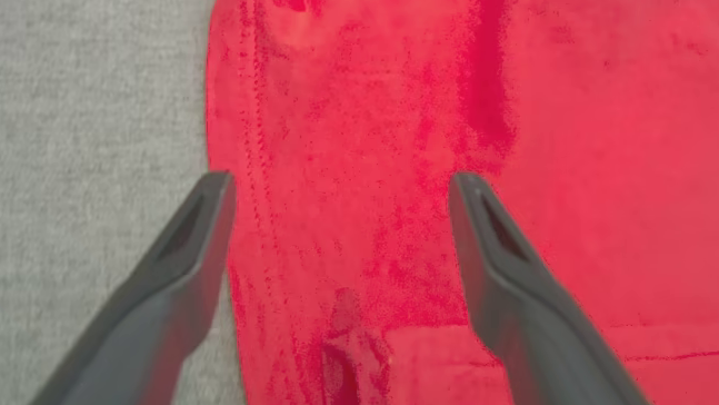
Pixel column 310, row 240 lies at roughly 164 mm from the camera.
In camera coordinates, pixel column 657, row 290 has a depth of 205 mm.
Of pixel column 230, row 138 and pixel column 366, row 12, the more distant from the viewpoint is pixel column 366, row 12.
Checking pixel column 143, row 124 against pixel column 409, row 152, the farther from the camera turns out to be pixel column 409, row 152.
The distance from the camera to pixel column 260, row 145 is 166 mm.
